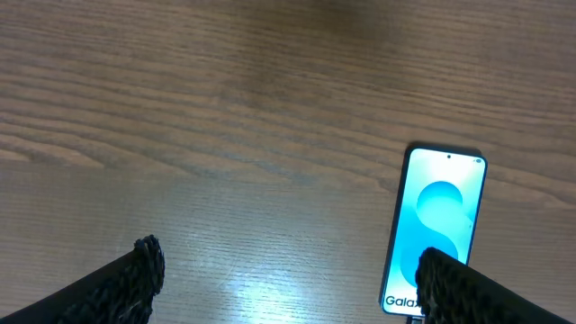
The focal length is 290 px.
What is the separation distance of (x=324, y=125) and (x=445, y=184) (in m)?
0.12

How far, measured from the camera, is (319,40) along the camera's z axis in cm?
25.1

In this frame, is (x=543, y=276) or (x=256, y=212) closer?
(x=256, y=212)

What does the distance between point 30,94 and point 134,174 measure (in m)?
0.10

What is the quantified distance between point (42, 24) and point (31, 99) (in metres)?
0.06

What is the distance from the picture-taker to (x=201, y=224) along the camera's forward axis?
0.26 m

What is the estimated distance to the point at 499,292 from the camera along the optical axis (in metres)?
0.07

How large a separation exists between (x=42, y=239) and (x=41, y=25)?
178 mm

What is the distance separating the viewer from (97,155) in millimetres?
246

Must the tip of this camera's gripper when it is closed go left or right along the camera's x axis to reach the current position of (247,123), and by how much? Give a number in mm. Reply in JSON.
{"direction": "left", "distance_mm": 36}

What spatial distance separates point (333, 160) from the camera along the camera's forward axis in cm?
26.1

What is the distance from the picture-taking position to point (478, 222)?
0.905 feet

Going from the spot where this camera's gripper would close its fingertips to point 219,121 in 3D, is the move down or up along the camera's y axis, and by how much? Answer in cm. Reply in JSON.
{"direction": "up", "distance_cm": 6.9}

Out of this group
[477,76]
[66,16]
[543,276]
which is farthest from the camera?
[543,276]

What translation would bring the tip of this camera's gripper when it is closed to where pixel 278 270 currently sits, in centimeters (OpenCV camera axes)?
(-1.0, 6.5, 17.1)

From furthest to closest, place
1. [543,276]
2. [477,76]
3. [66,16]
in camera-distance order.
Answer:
[543,276] > [477,76] > [66,16]

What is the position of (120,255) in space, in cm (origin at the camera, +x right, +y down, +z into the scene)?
(-14.9, 8.1, 25.4)

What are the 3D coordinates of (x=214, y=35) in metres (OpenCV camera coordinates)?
(-0.064, -0.106, 0.245)

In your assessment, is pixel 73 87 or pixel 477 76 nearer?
pixel 73 87

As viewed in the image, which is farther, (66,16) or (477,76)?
(477,76)

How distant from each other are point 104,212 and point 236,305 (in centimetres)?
14.2

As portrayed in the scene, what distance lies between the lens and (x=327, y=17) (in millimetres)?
250

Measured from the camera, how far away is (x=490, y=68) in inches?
10.40

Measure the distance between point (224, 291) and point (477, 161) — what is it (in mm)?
256

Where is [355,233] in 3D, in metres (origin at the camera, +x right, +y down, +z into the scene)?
(0.060, 0.065, 0.268)

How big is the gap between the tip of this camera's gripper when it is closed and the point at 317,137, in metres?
0.17

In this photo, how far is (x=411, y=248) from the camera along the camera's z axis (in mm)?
265
